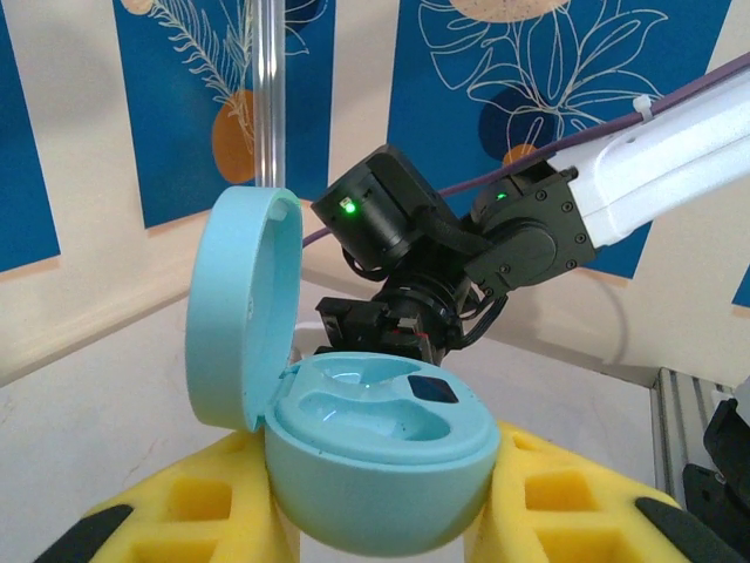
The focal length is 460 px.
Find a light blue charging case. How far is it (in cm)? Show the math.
Position in the image: (381, 445)
Endpoints: (198, 254), (454, 536)
Span in pixels = sqrt((454 - 198)^2 + (536 - 254)^2) = 381 px
Physical span: about 5.3 cm
Depth = focal length * physical span / span in pixels = 460 * 5.3 / 381 = 6.4 cm
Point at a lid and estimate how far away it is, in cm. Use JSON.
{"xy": [243, 299], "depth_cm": 5.8}
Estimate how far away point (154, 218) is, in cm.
69.6
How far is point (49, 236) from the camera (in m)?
0.56
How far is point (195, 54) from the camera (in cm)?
68.5
